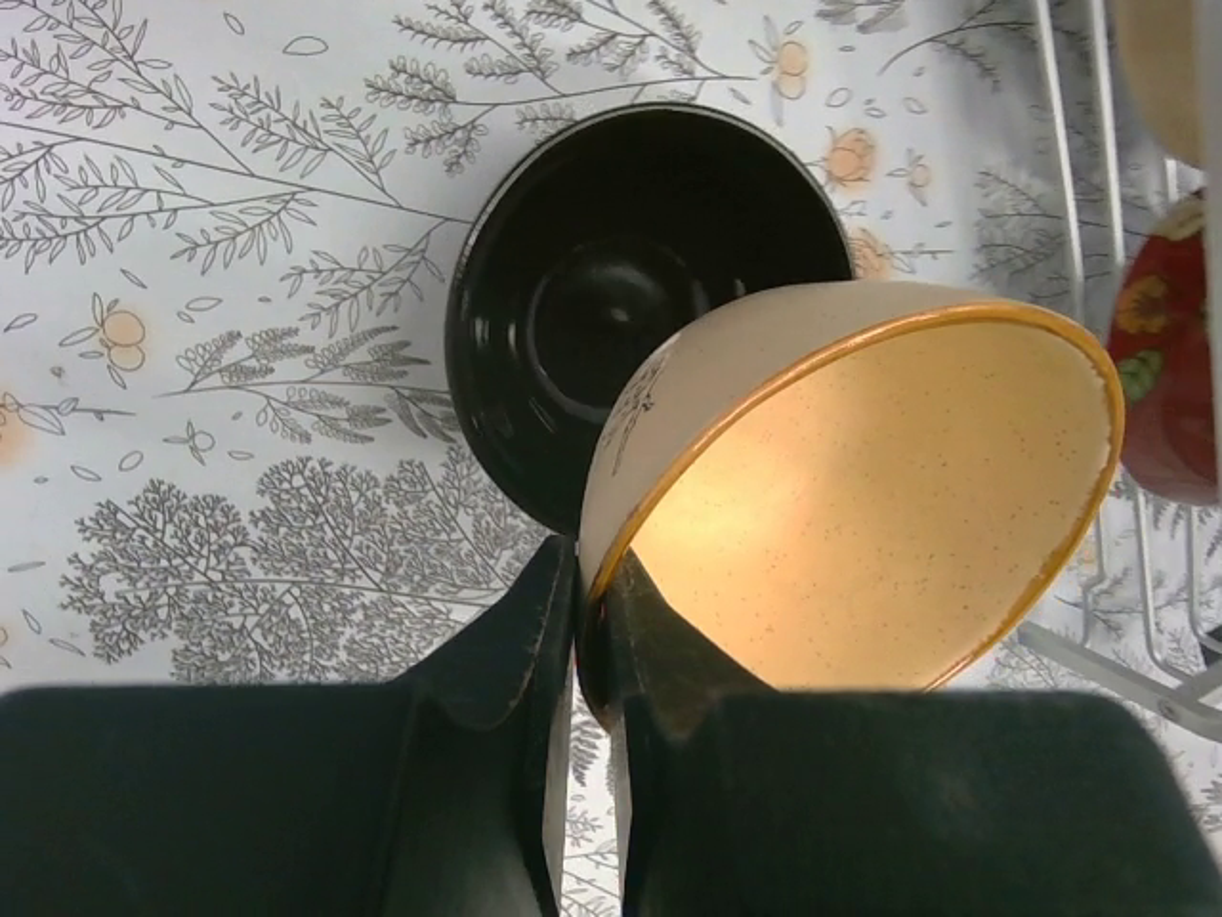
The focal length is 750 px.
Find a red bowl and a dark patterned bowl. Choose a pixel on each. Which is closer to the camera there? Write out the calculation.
Red bowl: pixel (1159, 339), depth ≈ 23.0 cm
Dark patterned bowl: pixel (655, 214), depth ≈ 20.6 cm
Depths: 20.6 < 23.0
Closer to the camera: dark patterned bowl
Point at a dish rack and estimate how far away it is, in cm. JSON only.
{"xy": [1186, 692], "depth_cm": 25.4}
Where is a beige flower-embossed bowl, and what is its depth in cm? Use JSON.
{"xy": [850, 472], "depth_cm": 18.7}
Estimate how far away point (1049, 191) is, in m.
0.284
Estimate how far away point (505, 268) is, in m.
0.190
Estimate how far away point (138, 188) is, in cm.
19.9
